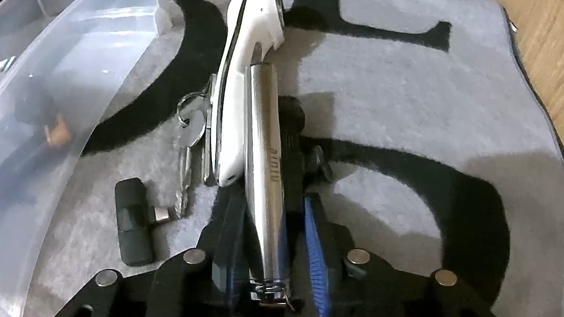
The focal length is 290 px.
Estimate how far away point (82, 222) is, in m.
0.122
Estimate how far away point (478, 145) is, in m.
0.141
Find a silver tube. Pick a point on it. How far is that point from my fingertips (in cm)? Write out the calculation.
Where the fingertips would meet: pixel (274, 212), depth: about 12.9 cm
Silver tube: pixel (263, 177), depth: about 10.9 cm
Ahead = object depth - fingertip depth = 10.9 - 12.9 = -2.0 cm
Right of the fingertips: about -0.4 cm
Down from the fingertips: about -1.9 cm
Distance = sqrt(ahead^2 + right^2 + down^2) = sqrt((-2.0)^2 + (-0.4)^2 + (-1.9)^2) = 2.8 cm
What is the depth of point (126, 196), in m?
0.127
